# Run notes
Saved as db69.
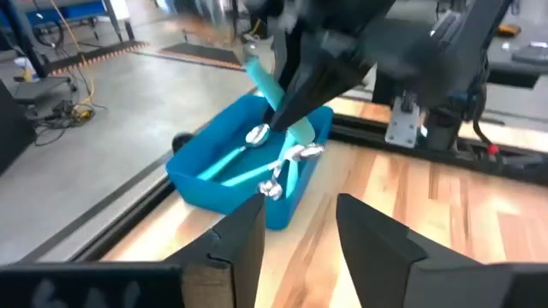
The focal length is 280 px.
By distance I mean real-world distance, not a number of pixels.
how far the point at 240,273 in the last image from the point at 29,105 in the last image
3.38 metres

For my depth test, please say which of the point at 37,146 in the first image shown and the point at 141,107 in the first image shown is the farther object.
The point at 141,107 in the first image shown

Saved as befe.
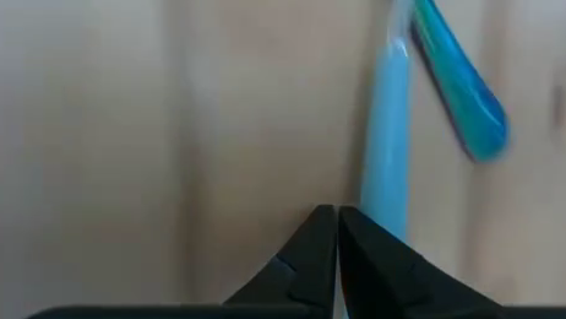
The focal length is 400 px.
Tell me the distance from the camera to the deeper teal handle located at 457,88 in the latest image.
0.12 metres

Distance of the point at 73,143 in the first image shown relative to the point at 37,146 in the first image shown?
0.27 metres

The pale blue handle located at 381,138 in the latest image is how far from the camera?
0.11 metres

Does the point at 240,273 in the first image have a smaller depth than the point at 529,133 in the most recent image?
Yep

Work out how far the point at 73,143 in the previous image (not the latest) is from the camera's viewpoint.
2.15 metres

